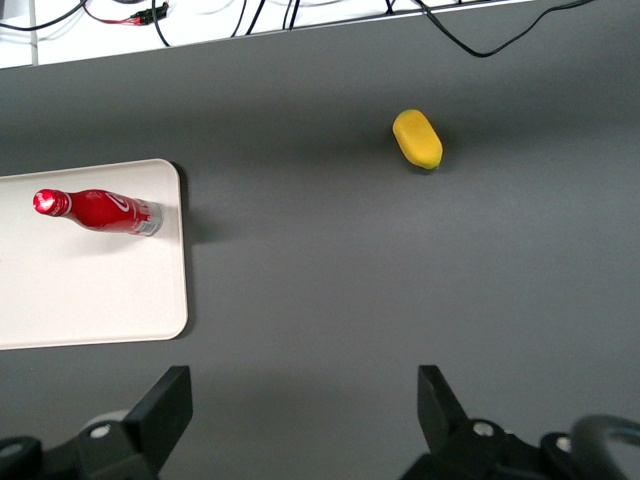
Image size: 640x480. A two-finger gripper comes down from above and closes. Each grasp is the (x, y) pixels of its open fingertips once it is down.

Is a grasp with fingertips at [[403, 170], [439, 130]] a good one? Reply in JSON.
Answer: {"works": true}

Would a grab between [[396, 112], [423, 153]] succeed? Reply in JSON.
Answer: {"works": false, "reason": "finger_hits_object"}

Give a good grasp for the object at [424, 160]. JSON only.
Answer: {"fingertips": [[389, 160], [443, 130]]}

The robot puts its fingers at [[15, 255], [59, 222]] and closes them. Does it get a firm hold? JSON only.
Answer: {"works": false, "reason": "finger_hits_object"}

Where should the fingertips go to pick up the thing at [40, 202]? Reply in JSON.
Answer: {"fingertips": [[58, 180], [76, 229]]}

